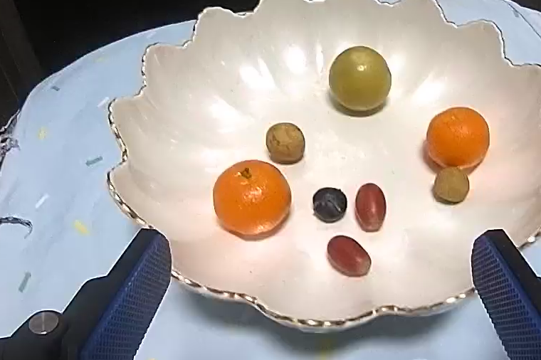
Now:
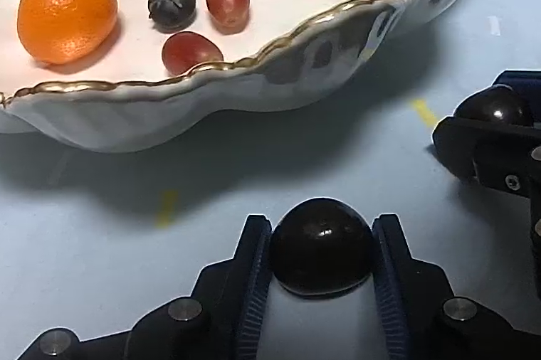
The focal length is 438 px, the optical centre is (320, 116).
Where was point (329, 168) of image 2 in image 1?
[427, 334]
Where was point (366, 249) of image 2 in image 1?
out of view
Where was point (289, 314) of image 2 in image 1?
out of view
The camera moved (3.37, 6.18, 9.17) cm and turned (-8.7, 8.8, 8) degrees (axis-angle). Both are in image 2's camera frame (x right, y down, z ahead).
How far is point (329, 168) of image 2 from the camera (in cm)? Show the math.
In image 1: (427, 334)
Lens distortion: too large to triangulate
Depth ≈ 14.2 cm
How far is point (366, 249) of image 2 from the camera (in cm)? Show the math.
In image 1: out of view, so can't triangulate
Depth ≈ 11.1 cm
